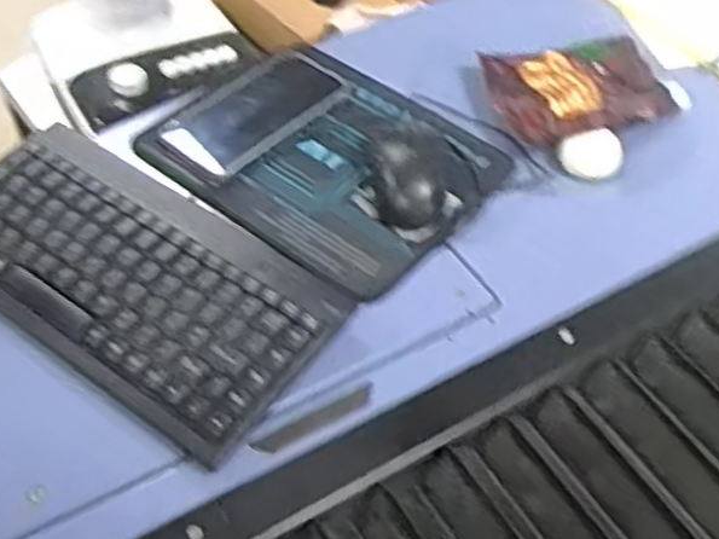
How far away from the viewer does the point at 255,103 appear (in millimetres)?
686

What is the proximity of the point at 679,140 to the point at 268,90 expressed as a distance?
358 mm

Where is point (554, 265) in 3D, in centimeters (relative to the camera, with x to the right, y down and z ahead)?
(14.3, -0.3, 60.3)

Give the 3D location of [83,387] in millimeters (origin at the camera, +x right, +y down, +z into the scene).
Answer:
(-174, 74, 502)

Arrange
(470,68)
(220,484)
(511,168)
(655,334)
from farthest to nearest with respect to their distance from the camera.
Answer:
(470,68) > (511,168) > (655,334) > (220,484)

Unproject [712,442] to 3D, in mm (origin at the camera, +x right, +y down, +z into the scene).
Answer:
(229, 113, 540)

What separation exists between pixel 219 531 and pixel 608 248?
1.163 feet

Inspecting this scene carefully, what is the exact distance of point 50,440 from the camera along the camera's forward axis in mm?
478

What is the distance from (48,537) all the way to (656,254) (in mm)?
463

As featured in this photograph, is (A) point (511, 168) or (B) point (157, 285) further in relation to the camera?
(A) point (511, 168)

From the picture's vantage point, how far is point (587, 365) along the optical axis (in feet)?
1.824

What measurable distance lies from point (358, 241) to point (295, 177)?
3.32 inches

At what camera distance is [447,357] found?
1.785 ft

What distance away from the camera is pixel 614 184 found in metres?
0.690

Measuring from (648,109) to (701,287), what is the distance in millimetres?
202

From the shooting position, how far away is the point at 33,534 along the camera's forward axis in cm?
44.1

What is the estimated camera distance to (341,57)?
0.737m

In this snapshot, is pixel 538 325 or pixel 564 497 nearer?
pixel 564 497

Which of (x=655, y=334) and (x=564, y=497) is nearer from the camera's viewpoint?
(x=564, y=497)

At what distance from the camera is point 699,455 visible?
20.75 inches

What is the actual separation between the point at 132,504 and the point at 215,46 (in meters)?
0.769

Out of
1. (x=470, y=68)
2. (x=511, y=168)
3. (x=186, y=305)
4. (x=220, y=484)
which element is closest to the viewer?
(x=220, y=484)

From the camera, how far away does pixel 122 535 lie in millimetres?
445
